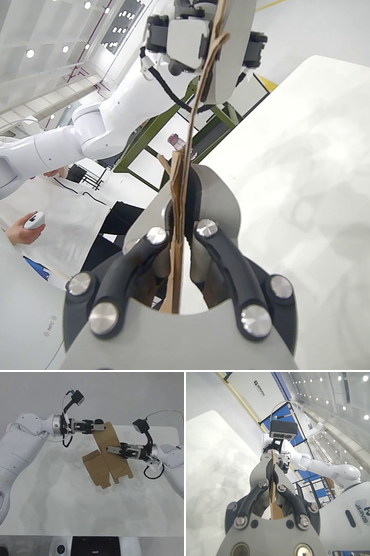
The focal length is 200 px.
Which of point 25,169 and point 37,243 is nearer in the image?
point 25,169

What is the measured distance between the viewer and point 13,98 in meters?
4.878

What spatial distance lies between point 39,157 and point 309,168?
562 millimetres

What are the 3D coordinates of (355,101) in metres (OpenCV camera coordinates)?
(0.297, -0.147, 0.319)

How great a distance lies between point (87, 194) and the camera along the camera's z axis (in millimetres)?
950

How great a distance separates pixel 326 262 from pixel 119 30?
285.69 inches

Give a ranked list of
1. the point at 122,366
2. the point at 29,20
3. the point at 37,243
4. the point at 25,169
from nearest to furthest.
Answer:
the point at 122,366, the point at 25,169, the point at 37,243, the point at 29,20

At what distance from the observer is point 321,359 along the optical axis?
198mm

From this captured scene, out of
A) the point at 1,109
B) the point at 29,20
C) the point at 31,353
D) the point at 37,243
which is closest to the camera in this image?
the point at 31,353

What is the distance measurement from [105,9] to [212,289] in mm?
7613

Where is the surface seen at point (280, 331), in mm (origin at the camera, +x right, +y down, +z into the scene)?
(28, 43, 57)

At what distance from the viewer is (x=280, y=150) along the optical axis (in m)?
0.416

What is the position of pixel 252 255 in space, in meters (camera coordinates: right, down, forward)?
(0.117, 0.121, 0.347)

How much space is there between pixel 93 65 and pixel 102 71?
28.8 cm

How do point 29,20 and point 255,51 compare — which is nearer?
point 255,51

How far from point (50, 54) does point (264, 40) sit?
7008mm

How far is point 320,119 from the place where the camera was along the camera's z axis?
0.365 meters

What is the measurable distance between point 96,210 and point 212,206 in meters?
0.913

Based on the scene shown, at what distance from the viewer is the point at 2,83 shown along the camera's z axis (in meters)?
4.342

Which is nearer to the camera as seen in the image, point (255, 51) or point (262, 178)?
point (255, 51)

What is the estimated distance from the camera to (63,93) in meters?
5.669

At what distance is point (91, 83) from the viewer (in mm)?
5962

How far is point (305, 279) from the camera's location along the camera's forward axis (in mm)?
256
